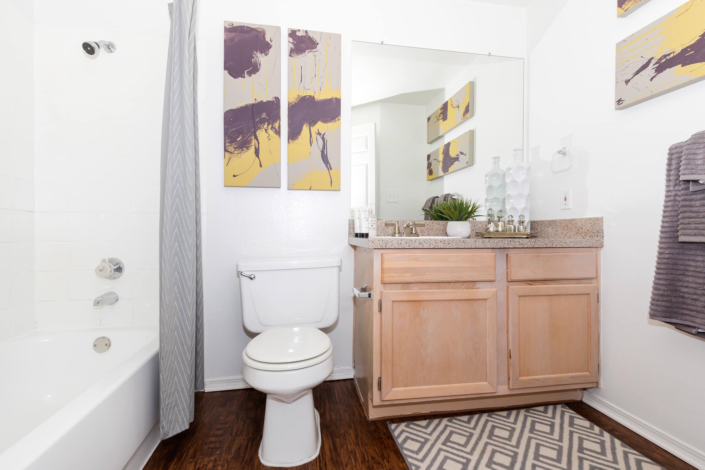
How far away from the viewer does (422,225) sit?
1972 millimetres

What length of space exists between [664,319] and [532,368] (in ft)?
1.80

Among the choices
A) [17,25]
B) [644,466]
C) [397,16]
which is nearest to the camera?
[644,466]

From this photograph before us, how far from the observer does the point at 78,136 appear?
1622 mm

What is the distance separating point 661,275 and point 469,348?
2.48ft

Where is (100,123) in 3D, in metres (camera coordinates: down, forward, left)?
(-0.57, 1.64, 1.28)

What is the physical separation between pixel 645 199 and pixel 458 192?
2.87ft

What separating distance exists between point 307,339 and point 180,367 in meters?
0.51

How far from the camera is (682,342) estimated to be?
1258 mm

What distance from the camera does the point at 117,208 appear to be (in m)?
1.67

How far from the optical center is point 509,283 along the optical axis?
1507 millimetres

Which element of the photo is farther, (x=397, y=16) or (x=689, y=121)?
(x=397, y=16)

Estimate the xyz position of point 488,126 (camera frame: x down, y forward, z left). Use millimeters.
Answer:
(-692, 2059, -870)

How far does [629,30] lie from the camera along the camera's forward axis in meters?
1.45

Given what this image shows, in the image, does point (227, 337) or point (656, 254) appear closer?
point (656, 254)

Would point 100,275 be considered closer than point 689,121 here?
No

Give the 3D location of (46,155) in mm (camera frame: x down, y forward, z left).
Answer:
(-393, 1597, 1515)

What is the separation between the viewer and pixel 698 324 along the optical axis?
1076 millimetres

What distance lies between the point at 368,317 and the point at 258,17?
5.71 feet

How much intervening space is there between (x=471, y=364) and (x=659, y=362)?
75cm

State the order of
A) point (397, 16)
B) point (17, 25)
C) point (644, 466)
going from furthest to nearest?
point (397, 16) > point (17, 25) > point (644, 466)

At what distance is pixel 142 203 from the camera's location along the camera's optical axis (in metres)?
1.69

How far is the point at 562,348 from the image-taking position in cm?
154
